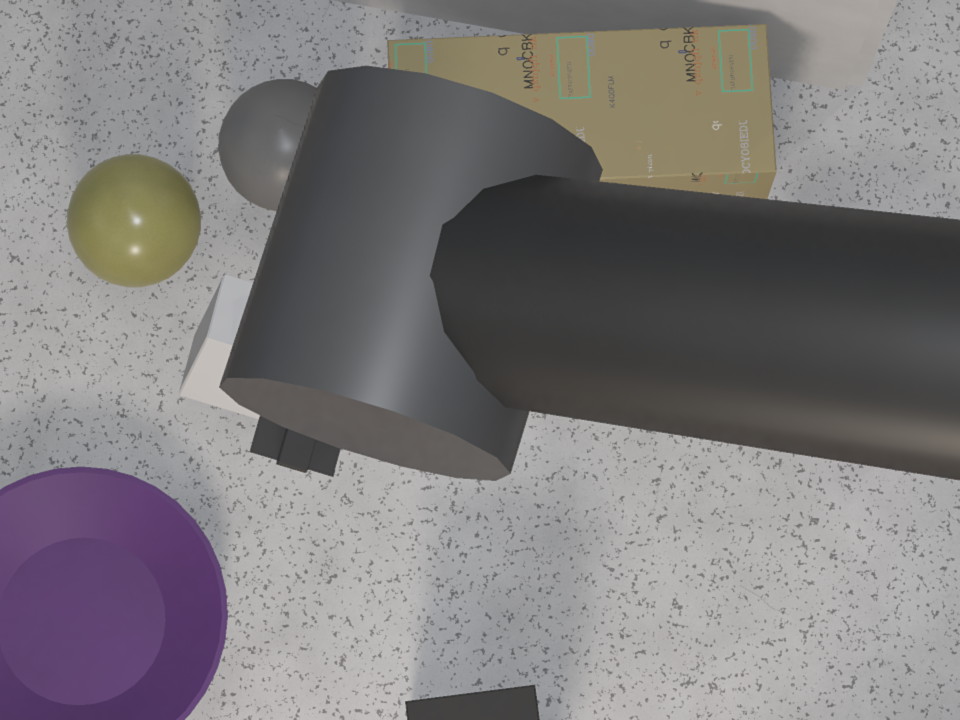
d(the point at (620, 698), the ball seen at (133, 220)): 0.3 metres.
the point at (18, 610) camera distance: 1.4 metres.
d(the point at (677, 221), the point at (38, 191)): 0.6 metres.
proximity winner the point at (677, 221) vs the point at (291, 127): The point at (677, 221).
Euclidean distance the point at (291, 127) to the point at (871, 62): 0.3 metres.
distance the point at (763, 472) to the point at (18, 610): 0.4 metres.
